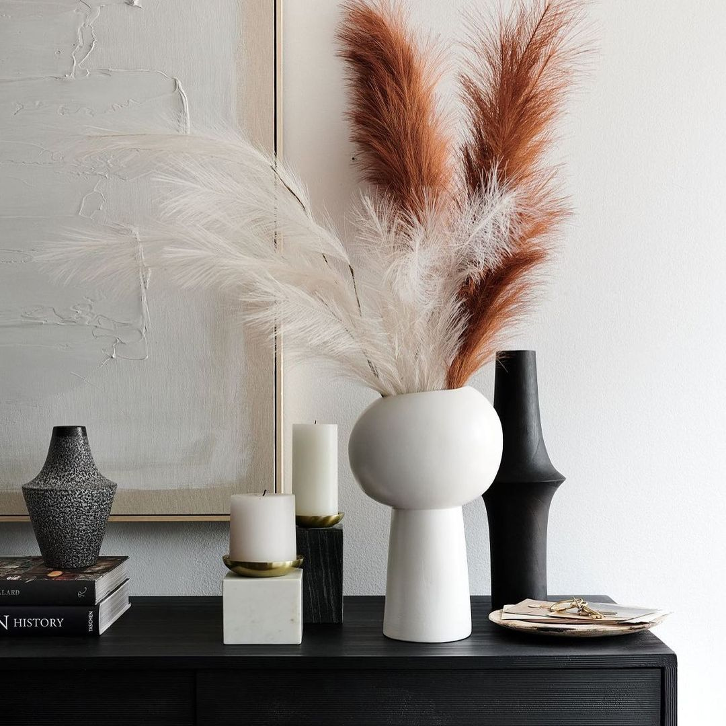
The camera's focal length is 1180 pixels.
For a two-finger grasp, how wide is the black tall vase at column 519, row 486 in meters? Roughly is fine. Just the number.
0.1
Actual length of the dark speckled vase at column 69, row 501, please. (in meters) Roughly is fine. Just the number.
0.2
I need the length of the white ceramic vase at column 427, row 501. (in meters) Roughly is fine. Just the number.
0.4
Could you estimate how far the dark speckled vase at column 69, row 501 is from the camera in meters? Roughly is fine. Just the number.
1.8
